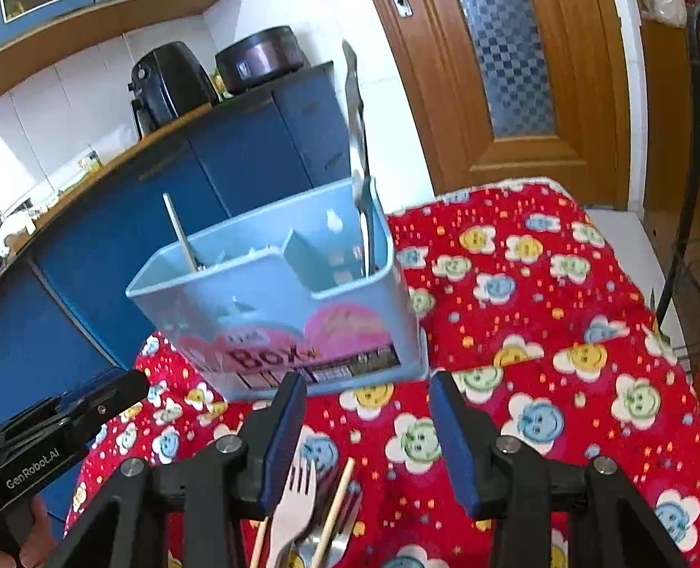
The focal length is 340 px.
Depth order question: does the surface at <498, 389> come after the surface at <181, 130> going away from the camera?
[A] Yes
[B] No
B
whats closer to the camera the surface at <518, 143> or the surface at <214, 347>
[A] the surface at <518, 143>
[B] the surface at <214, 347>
B
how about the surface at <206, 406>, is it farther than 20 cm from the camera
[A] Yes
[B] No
A
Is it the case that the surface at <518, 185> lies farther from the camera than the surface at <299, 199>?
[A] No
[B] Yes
B
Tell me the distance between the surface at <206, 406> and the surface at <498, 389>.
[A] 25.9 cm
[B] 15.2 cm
A
